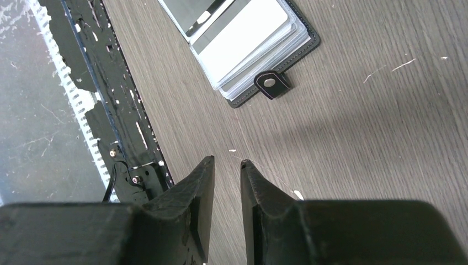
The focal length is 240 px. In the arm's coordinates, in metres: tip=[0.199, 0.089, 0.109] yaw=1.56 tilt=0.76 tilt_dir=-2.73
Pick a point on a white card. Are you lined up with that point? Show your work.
White card: pixel (262, 16)
Spot straight below the gripper: (265, 134)
Error right in the picture ≈ 0.000 m
Error up in the picture ≈ 0.108 m
Picture right, in the arm's axes = (cos(yaw), sin(yaw)) = (cos(1.56), sin(1.56)) = (0.011, 1.000)
Picture up, in the arm's axes = (-sin(yaw), cos(yaw)) = (-1.000, 0.011)
Move = error right × picture right + error up × picture up = 0.000 × (0.011, 1.000) + 0.108 × (-1.000, 0.011) = (-0.108, 0.001) m
Target = tip + move = (0.199, 0.089) + (-0.108, 0.001) = (0.091, 0.090) m
Length of the move = √((-0.108)² + 0.001²) = 0.108 m
Lined up (within 0.02 m)? 0.108 ≥ 0.02, so no
